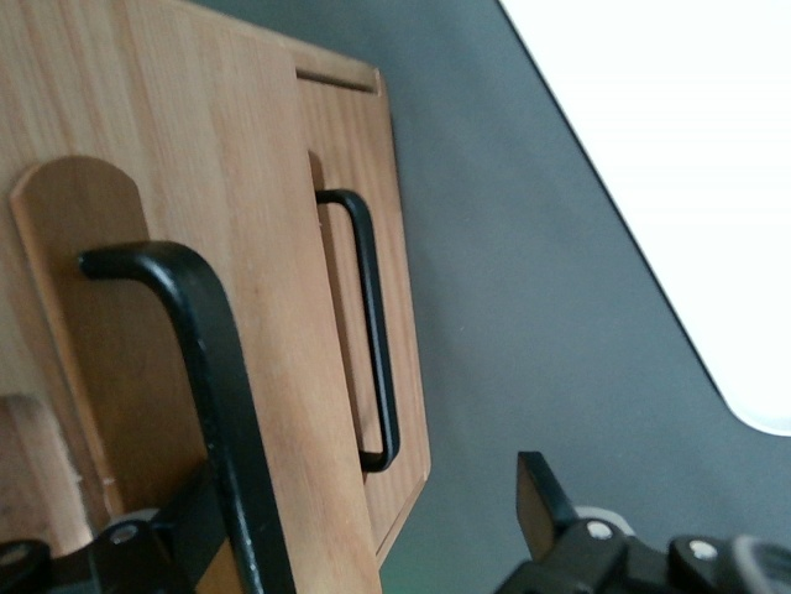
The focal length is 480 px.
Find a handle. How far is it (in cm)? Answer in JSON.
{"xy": [186, 284], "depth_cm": 10.7}
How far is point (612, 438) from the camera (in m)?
0.368
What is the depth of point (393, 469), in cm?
36.3
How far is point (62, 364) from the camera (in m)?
0.116
